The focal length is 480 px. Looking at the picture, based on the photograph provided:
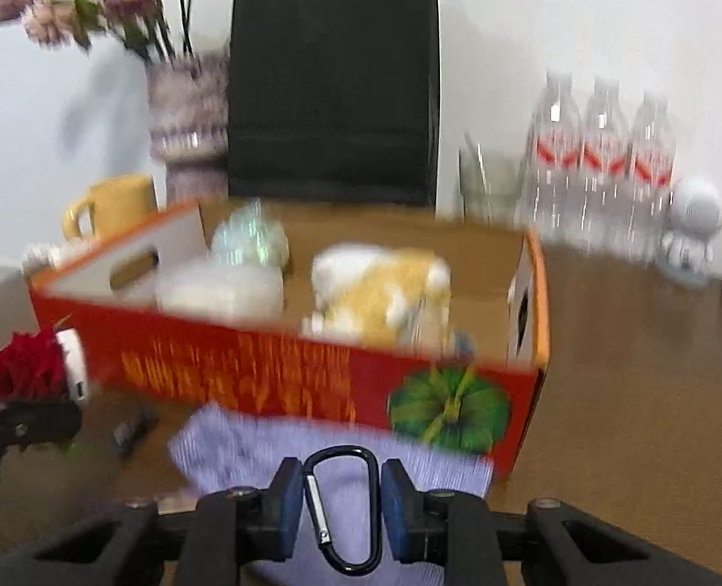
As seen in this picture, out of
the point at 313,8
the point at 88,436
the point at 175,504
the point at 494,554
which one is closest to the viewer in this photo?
the point at 494,554

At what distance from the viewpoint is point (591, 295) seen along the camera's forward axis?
456 mm

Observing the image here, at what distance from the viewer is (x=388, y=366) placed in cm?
22.0

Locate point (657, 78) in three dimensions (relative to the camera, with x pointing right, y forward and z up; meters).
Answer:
(0.379, 0.494, 0.289)

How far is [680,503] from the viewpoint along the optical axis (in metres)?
0.207

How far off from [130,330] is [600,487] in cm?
28.0

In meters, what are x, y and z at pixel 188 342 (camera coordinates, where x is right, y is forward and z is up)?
(-0.094, 0.250, -0.025)

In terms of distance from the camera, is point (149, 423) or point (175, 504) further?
point (149, 423)

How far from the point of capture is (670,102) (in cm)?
50.0

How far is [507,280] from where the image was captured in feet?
1.370

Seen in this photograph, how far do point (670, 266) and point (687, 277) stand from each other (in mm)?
28

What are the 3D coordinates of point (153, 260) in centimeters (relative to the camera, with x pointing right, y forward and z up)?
(-18.9, 41.7, 3.3)

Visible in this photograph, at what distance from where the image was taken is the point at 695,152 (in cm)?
51.4

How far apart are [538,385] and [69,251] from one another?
54.7cm

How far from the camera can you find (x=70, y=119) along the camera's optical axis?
0.791 metres

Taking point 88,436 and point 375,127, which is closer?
point 88,436

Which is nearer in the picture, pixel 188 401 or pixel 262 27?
pixel 188 401

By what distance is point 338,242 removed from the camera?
0.450 metres

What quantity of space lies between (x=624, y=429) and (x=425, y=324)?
0.146 meters

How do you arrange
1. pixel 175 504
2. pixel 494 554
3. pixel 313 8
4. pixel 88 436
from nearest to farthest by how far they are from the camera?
pixel 494 554 < pixel 175 504 < pixel 88 436 < pixel 313 8

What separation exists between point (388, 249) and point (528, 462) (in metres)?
0.245

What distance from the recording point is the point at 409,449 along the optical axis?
0.756ft

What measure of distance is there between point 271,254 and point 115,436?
0.218 metres
